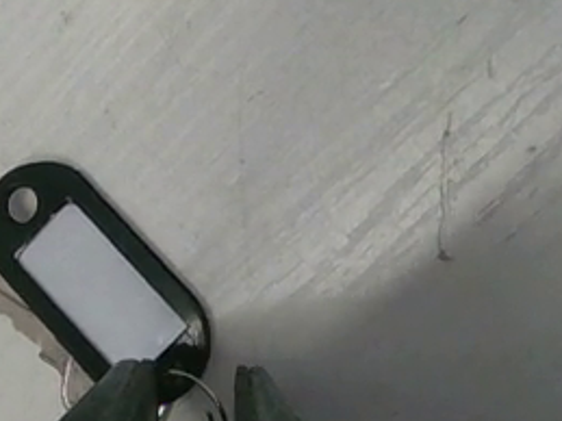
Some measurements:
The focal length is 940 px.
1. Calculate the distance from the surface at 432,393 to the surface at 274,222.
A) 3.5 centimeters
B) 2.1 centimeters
A
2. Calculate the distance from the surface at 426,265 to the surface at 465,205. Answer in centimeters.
1.1 centimeters
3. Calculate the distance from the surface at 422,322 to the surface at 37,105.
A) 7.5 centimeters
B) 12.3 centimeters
A
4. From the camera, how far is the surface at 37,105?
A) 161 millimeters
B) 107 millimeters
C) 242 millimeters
A
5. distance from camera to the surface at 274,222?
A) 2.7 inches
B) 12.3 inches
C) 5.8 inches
C
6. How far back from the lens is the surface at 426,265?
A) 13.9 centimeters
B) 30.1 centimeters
A
